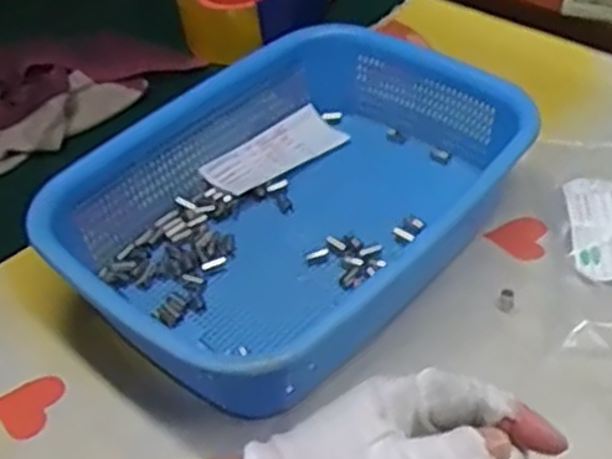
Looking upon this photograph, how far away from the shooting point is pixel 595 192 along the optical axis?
51.5cm

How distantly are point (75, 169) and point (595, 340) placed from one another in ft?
1.07

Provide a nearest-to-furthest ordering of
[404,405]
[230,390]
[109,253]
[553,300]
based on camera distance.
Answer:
1. [404,405]
2. [230,390]
3. [553,300]
4. [109,253]

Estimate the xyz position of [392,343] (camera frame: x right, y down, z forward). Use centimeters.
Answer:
(5.1, 6.6, 47.2)

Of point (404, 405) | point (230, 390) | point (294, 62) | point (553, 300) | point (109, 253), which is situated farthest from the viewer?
point (294, 62)

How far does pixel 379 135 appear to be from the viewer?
1.991 ft

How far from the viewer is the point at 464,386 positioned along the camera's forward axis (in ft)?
1.12

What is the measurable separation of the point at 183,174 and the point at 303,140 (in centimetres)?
9.4

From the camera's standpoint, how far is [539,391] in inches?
17.32

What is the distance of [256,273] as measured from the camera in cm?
51.4

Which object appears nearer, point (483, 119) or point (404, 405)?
point (404, 405)

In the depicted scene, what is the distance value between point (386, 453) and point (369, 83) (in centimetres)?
35.9

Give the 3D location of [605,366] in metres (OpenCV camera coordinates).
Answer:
(0.164, 0.075, 0.443)

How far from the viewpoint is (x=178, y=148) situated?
0.56m

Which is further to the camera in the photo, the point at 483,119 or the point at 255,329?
the point at 483,119

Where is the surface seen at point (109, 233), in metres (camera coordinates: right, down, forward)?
(-0.129, 0.003, 0.537)

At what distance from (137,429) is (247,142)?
231 mm

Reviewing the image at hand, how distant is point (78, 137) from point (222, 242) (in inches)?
8.27

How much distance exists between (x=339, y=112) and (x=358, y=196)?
9.3 cm

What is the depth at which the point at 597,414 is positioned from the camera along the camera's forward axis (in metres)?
0.42

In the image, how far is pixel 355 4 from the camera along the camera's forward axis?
76.0cm

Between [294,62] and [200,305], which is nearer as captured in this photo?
[200,305]

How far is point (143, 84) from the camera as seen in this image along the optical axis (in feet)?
2.31
